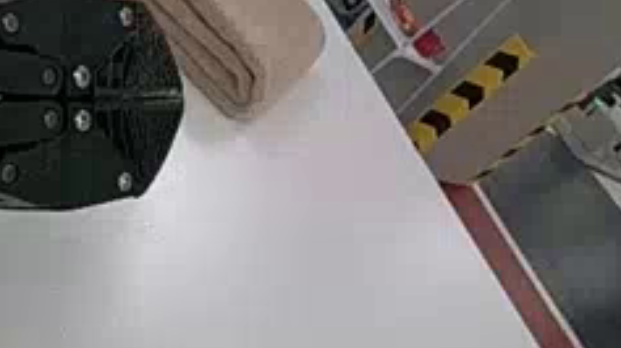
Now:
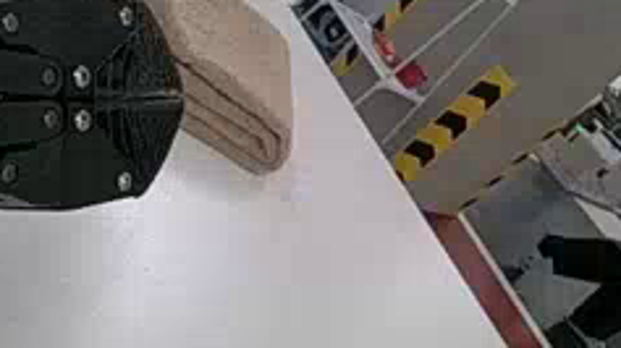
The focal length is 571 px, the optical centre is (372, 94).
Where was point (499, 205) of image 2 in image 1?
[515, 176]
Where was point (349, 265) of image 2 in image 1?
[360, 228]
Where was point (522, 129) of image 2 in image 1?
[540, 101]
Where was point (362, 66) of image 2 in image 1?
[379, 34]
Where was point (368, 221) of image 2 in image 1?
[380, 185]
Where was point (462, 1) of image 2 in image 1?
out of view
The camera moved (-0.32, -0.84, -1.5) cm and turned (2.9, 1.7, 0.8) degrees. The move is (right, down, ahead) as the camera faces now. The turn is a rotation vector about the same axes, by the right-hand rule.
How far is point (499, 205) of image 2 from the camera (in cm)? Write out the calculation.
In image 1: (515, 176)
Lens distortion: small
With the camera's turn undone = (515, 176) rotated by (-2.9, -1.7, -0.8) degrees = (500, 203)
Parallax in y = 203 − 205 = -2 px, too small to triangulate
Estimated depth ≈ 404.1 cm
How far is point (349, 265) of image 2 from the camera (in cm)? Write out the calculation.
In image 1: (360, 228)
Lens distortion: small
With the camera's turn undone = (360, 228) rotated by (-2.9, -1.7, -0.8) degrees = (345, 259)
Parallax in y = 259 − 265 = -6 px, too small to triangulate
Estimated depth ≈ 43.9 cm
